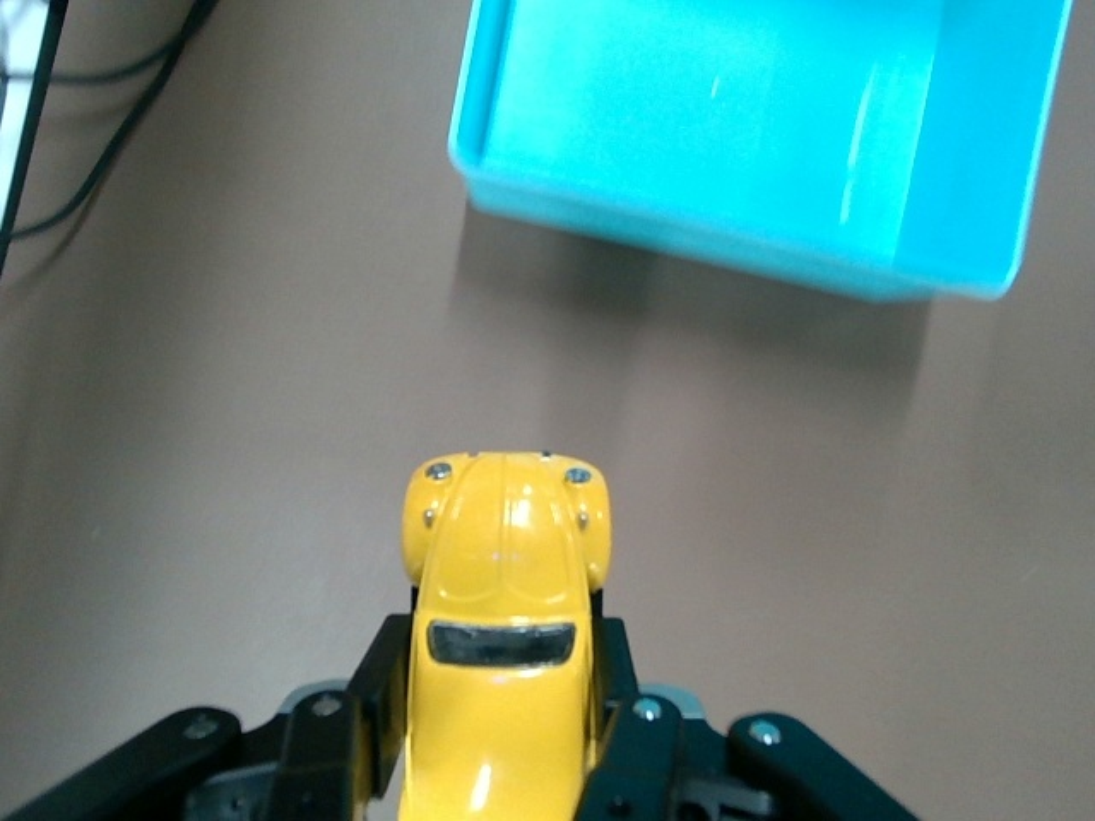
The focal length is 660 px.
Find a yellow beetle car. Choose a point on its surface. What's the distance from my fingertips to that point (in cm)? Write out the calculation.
Where the fingertips would meet: pixel (508, 654), depth ≈ 16.4 cm
Yellow beetle car: pixel (507, 531), depth ≈ 13.8 cm
Forward = object depth − fingertip depth = 13.8 − 16.4 = -2.6 cm
Right of the fingertips ≈ 0.2 cm
Down from the fingertips ≈ -3.5 cm
Straight-line distance = √(forward² + right² + down²) = √((-2.6)² + 0.2² + (-3.5)²) = 4.4 cm
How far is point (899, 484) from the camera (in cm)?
47.3
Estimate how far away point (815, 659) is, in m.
0.470
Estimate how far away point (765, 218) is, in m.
0.454
